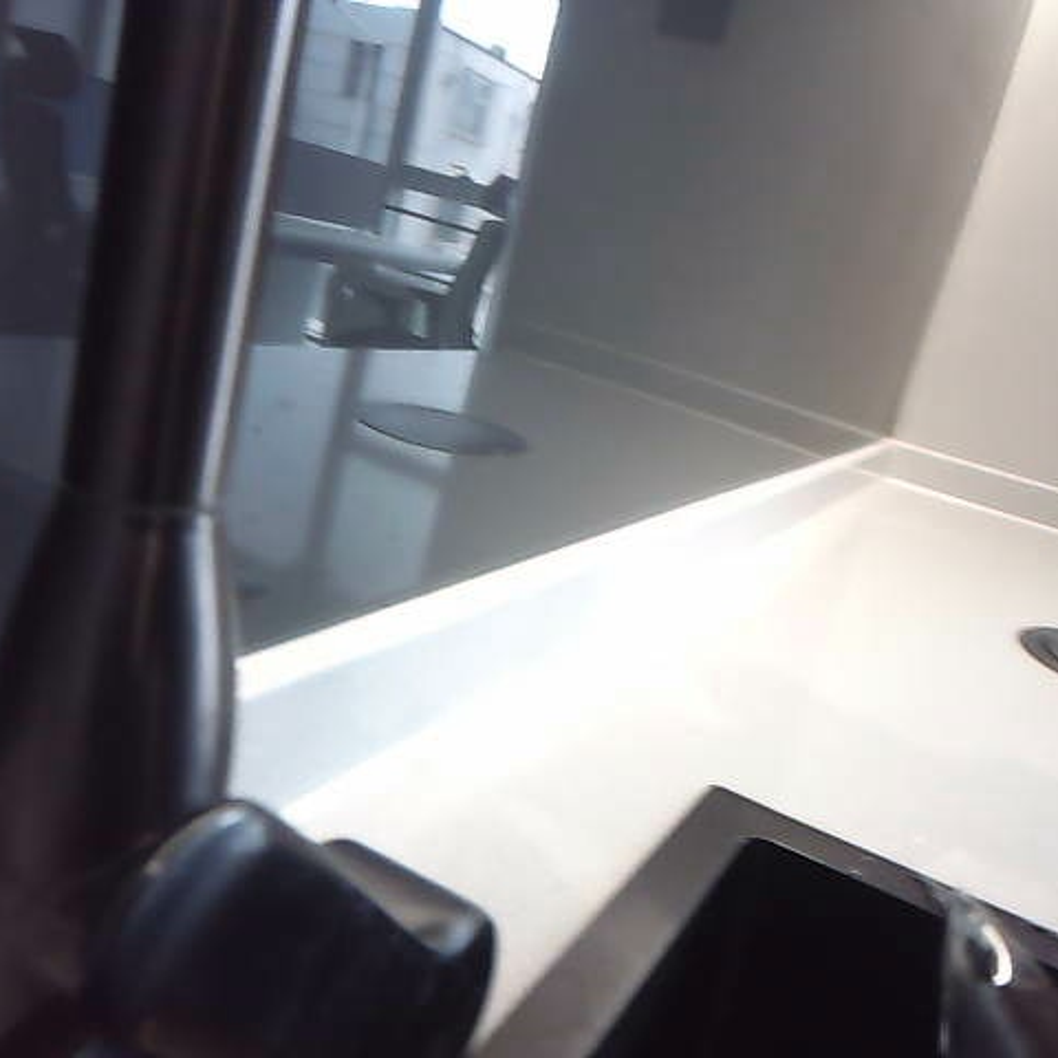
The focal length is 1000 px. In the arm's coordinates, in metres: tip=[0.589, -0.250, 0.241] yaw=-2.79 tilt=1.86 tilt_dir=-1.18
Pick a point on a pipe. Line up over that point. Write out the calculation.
Pipe: pixel (144, 439)
Going straight down, the gripper lands: below the image
Error right in the image ≈ -0.077 m
Error up in the image ≈ 0.070 m
Image right, in the arm's axes = (cos(yaw), sin(yaw)) = (cos(-2.79), sin(-2.79)) = (-0.939, -0.344)
Image up, in the arm's axes = (-sin(yaw), cos(yaw)) = (0.344, -0.939)
Move = error right * image right + error up * image up = -0.077 * (-0.939, -0.344) + 0.070 * (0.344, -0.939) = (0.096, -0.039) m
New position = tip + move = (0.589, -0.250) + (0.096, -0.039) = (0.685, -0.289) m
Distance to move = sqrt(0.096^2 + (-0.039)^2) = 0.104 m
Lined up to begin with (within 0.02 m)? 0.104 >= 0.02, so no
